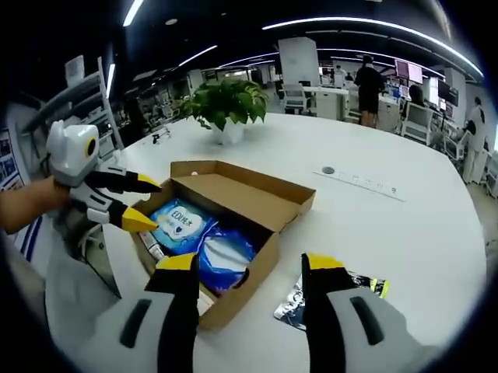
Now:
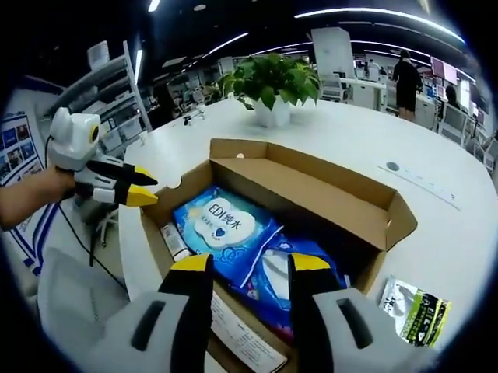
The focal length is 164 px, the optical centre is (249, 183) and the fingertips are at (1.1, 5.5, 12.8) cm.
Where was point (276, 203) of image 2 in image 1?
[215, 207]
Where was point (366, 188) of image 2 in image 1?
[292, 191]
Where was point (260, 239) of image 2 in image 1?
[202, 230]
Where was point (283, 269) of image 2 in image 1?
[217, 248]
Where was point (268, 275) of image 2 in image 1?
[207, 253]
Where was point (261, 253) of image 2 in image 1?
[203, 239]
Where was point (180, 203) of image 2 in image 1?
[151, 211]
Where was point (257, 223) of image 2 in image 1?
[203, 221]
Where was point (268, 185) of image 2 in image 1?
[210, 196]
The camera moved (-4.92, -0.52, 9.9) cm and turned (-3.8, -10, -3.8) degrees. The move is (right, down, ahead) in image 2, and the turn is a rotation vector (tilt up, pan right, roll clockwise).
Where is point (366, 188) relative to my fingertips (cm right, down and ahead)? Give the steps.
Same point in image 1: (292, 191)
Lens distortion: too large to triangulate
Estimated depth ≈ 22.7 cm
Right of the camera ≈ 19.8 cm
Down from the camera ≈ 0.8 cm
Offset = (right, down, depth) - fingertips = (19.8, 0.8, 22.7) - (1.1, 5.5, 12.8) = (18.7, -4.7, 9.9) cm
Between the fingers? no
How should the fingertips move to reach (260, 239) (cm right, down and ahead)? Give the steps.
Same point in image 1: (202, 230)
Lens distortion: too large to triangulate
Estimated depth ≈ 19.1 cm
Right of the camera ≈ 1.3 cm
Down from the camera ≈ 6.8 cm
Offset = (right, down, depth) - fingertips = (1.3, 6.8, 19.1) - (1.1, 5.5, 12.8) = (0.2, 1.3, 6.3) cm
Between the fingers? no
